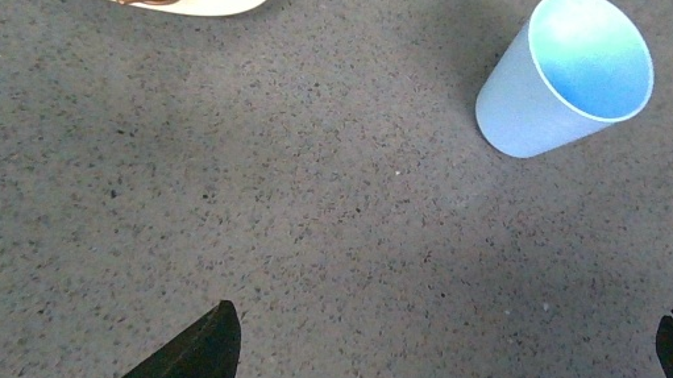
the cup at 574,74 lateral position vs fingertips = 10.0 centimeters to the right
